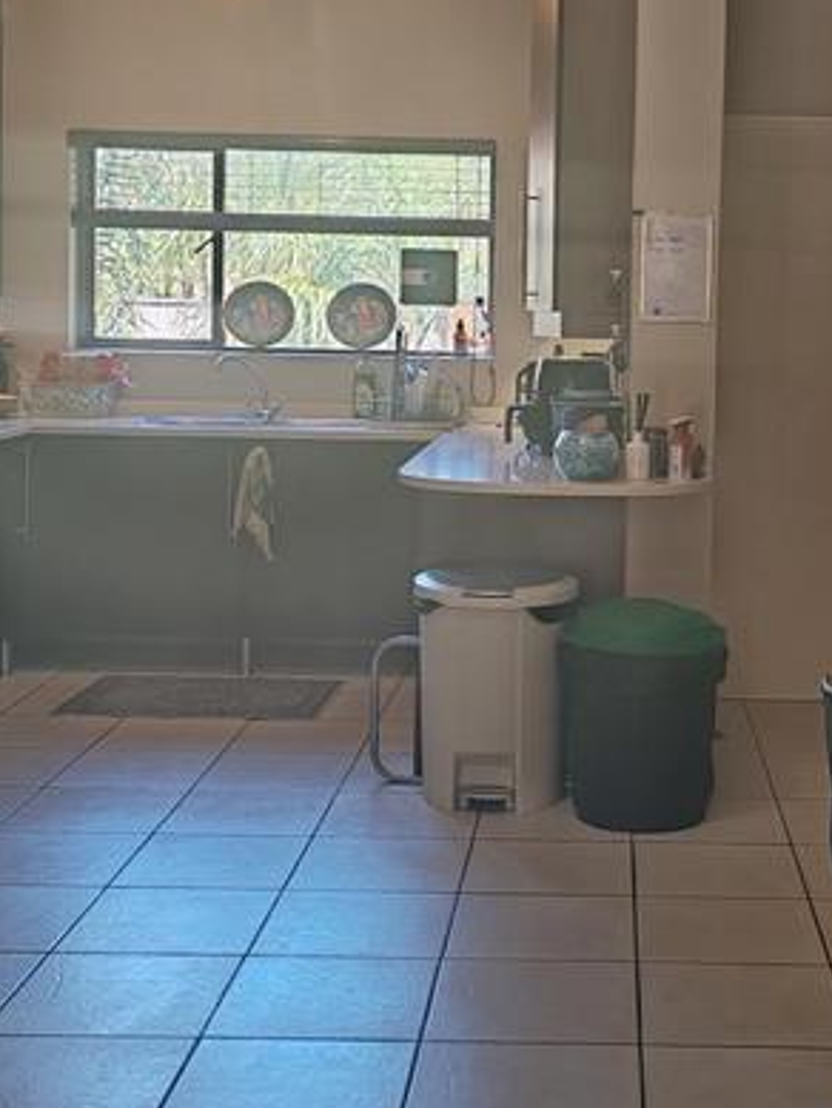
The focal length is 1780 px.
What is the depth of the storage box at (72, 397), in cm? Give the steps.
Edges: (22, 398), (121, 400)
Real size: about 37.4 cm
Size in the image = sqrt((121 - 22)^2 + (400 - 398)^2) = 99 px
Depth = focal length * real size / size in the image = 1780 * 37.4 / 99 = 672.4 cm
